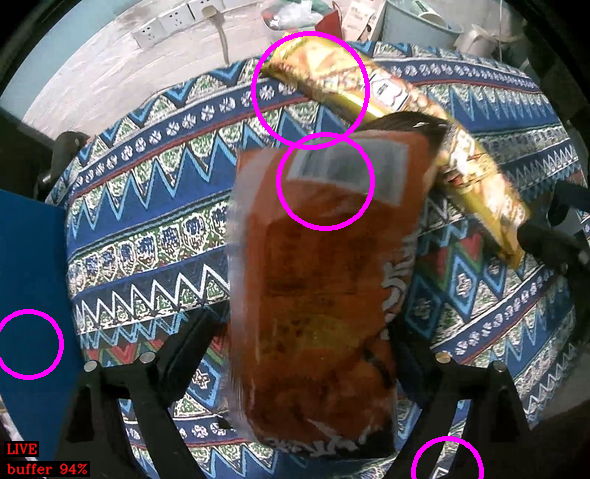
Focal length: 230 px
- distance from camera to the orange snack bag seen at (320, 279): 66 millimetres
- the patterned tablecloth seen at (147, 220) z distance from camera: 125 millimetres
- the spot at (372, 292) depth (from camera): 73 millimetres
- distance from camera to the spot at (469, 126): 123 millimetres
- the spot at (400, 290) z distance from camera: 79 millimetres
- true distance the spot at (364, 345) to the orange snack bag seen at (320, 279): 33 millimetres
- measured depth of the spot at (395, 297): 79 millimetres
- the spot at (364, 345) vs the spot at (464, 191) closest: the spot at (364, 345)
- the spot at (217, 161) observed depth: 129 millimetres
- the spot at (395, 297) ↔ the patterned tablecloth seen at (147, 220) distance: 147 millimetres
